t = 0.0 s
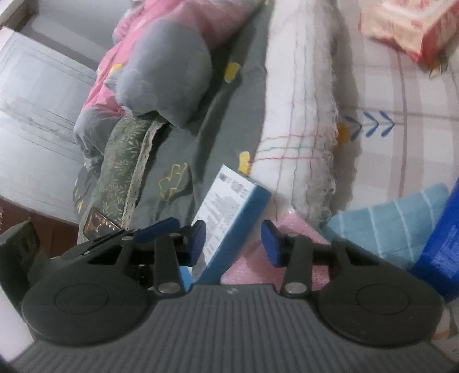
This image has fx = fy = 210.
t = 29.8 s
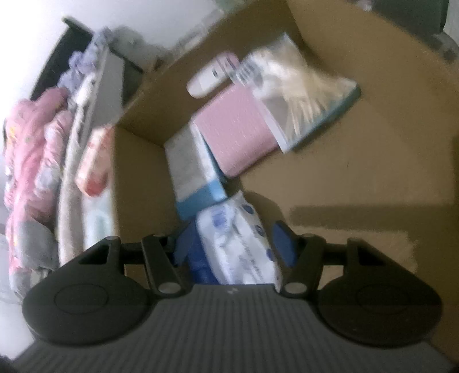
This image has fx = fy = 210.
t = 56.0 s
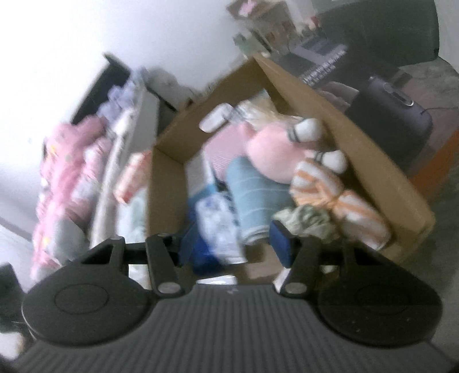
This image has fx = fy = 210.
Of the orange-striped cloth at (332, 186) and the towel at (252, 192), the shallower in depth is the orange-striped cloth.
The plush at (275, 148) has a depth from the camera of 0.221 m.
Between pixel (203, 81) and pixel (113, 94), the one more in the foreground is pixel (113, 94).
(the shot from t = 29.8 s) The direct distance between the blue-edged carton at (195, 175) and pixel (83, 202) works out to 0.445 m.
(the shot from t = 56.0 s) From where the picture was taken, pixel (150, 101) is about 1.637 m away.
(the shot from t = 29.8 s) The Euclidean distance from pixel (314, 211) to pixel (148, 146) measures 0.214 m.
